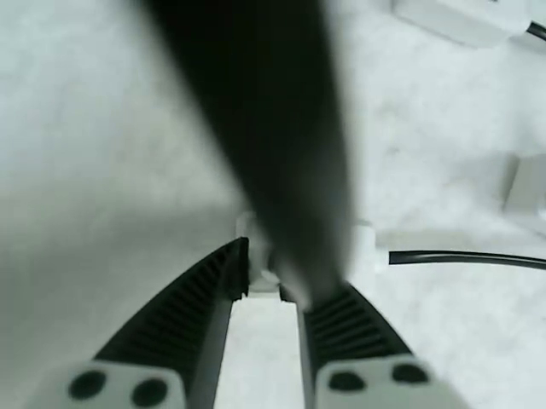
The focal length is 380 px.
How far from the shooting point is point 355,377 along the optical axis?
0.077 m

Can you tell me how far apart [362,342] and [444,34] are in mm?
138

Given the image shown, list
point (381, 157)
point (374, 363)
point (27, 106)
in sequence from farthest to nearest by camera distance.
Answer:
1. point (381, 157)
2. point (27, 106)
3. point (374, 363)

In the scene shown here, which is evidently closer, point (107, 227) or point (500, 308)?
point (107, 227)

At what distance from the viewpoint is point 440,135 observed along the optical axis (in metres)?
0.164

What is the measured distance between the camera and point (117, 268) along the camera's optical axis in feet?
0.443

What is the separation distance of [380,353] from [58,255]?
109mm

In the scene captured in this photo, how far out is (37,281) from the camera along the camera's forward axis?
0.129 m

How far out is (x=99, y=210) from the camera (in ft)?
0.439

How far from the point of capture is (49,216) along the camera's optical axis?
5.13 inches

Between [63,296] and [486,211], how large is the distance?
0.170 m

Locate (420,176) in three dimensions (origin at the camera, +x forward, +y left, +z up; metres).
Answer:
(0.161, -0.058, 0.012)

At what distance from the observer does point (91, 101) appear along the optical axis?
0.438 feet

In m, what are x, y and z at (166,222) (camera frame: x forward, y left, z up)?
(0.139, 0.041, -0.006)

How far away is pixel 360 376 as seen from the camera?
77 mm

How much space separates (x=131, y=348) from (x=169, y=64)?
3.93 inches

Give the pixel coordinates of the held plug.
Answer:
(363, 243)

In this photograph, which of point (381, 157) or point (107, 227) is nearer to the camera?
point (107, 227)
